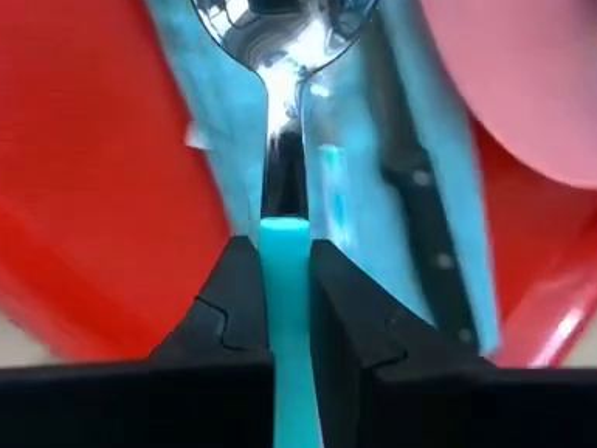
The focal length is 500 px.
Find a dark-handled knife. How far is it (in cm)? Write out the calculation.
Pixel: (405, 160)
Endpoints: (398, 191), (435, 179)
Apparent size = sqrt((435 - 398)^2 + (191 - 179)^2) = 39 px
Physical size ≈ 1.7 cm
Depth = focal length * physical size / apparent size = 500 * 1.7 / 39 = 21.8 cm
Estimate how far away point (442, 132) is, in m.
0.215
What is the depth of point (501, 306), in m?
0.263
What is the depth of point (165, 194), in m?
0.185
